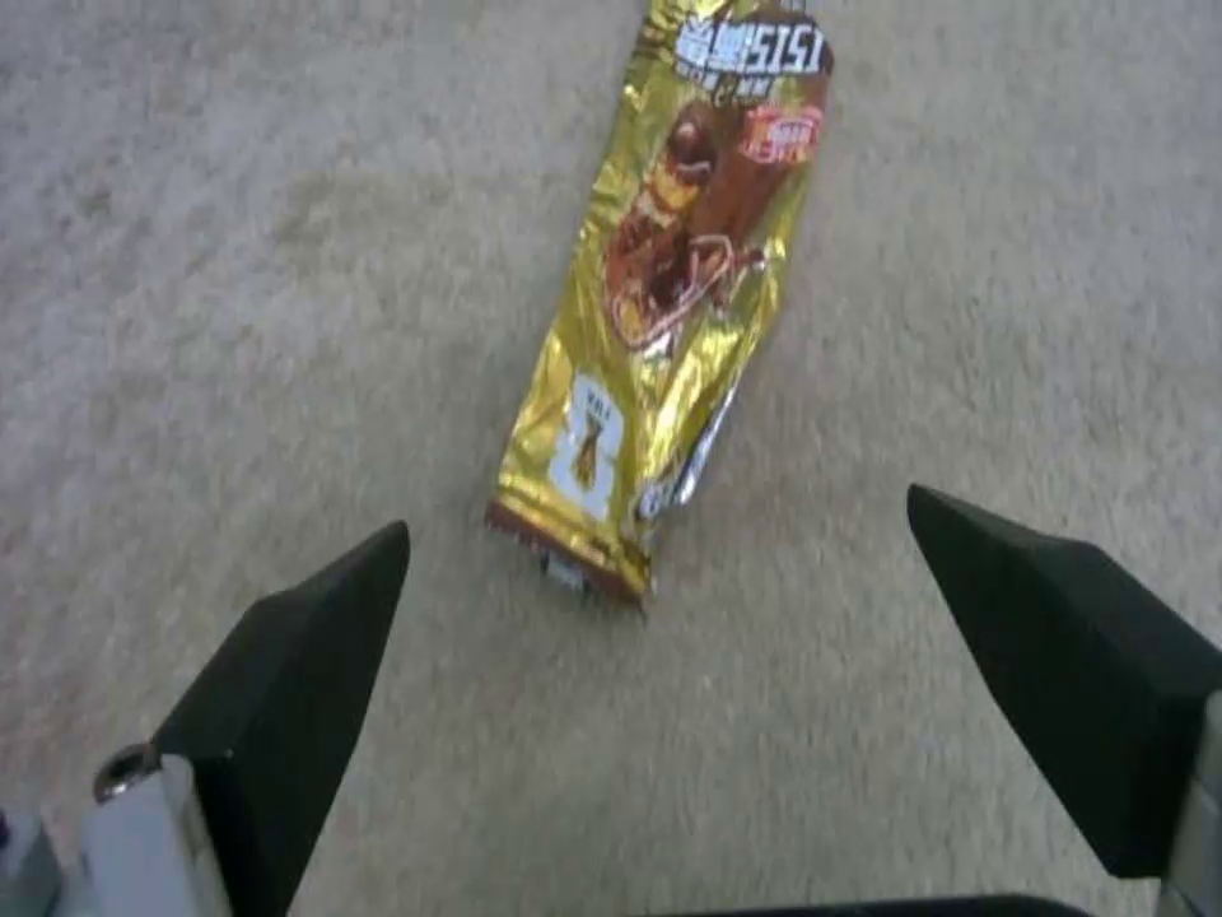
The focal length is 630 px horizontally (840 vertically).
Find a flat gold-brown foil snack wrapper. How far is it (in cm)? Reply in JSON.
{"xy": [661, 305], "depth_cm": 19.7}
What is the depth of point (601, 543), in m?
0.172
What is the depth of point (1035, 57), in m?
0.265
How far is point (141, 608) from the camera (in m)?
0.172
